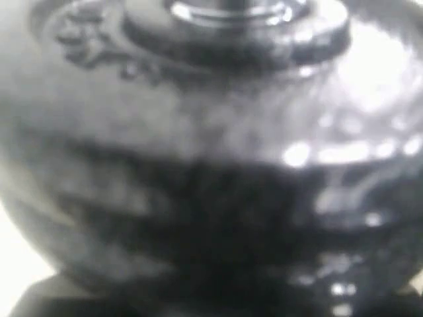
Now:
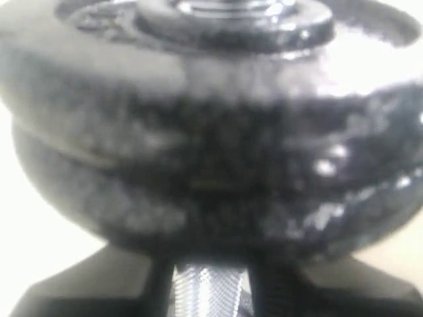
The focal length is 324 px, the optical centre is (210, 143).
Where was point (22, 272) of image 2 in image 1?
[31, 281]
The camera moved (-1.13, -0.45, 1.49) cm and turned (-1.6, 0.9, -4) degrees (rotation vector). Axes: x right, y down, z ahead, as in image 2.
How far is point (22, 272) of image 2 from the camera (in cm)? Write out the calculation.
Same point in image 1: (31, 281)
Lens distortion: small
Corrected for the turn = (31, 281) rotated by (1.6, -0.9, 4) degrees = (17, 259)
Parallax in y = 259 - 272 = -13 px
Pixels from centre = 259 - 143 = 116 px
Depth = (focal length * move down - pixels from centre * move ahead) / parallax = (324 * (-0.45) - 116 * 1.49) / (-13) = (-145.8 - 172.84) / (-13) = -318.64 / (-13) = 24.5 cm
